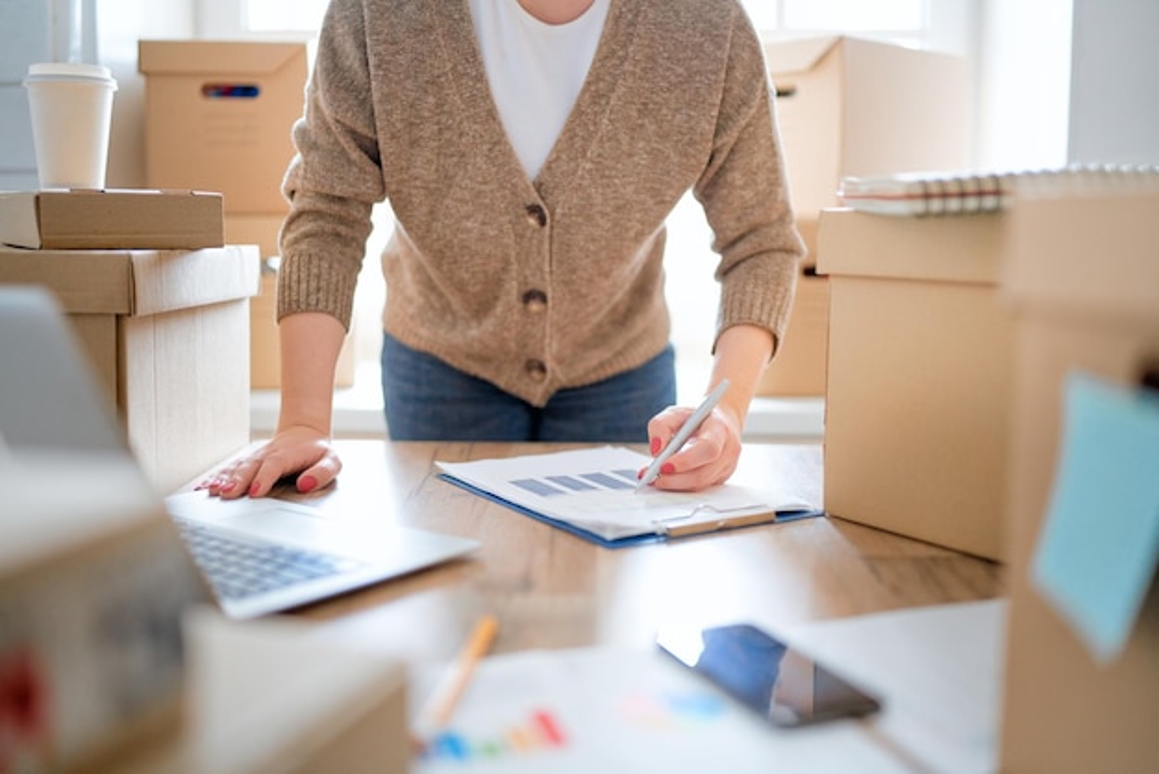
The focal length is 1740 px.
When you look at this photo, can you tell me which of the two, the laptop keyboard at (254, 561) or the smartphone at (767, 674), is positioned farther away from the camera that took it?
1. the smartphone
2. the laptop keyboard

2

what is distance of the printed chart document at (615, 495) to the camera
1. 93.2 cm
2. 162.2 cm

2

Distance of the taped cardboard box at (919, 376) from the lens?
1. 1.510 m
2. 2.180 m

1

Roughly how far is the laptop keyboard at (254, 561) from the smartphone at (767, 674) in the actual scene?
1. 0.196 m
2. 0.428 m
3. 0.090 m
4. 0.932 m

2

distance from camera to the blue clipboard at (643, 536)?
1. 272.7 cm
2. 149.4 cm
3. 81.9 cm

2

